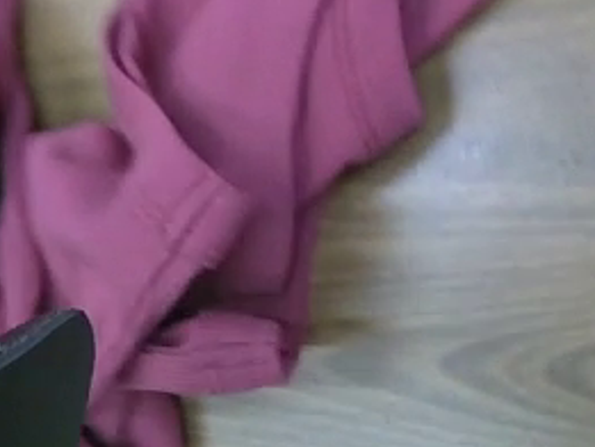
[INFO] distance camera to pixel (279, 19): 25.5 centimeters.
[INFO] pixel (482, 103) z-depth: 24.7 centimeters.
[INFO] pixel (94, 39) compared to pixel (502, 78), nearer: Pixel (502, 78).
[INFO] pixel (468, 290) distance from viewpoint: 24.9 centimeters.
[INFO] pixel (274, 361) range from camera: 22.8 centimeters.
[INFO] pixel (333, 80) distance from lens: 24.4 centimeters.
